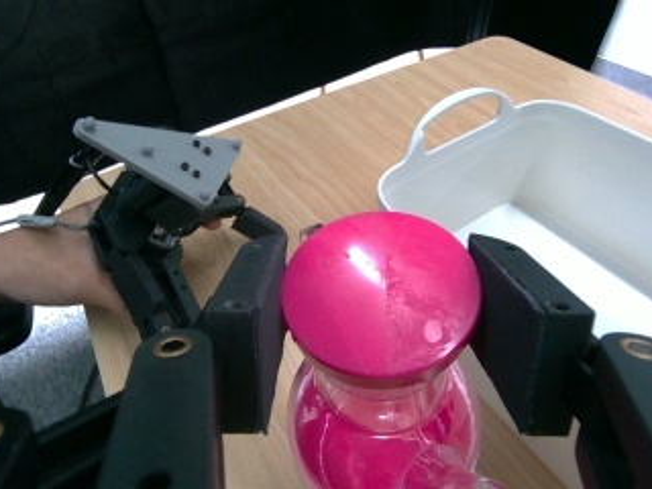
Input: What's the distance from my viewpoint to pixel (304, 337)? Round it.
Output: Looks like 8 cm.
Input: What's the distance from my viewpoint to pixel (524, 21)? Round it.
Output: Looks like 145 cm.
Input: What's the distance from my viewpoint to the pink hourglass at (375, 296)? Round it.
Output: Looks like 8 cm.
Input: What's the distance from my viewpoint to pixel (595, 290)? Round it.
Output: Looks like 31 cm.
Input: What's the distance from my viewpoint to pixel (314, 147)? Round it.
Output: Looks like 46 cm.
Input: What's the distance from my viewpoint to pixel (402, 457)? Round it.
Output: Looks like 10 cm.
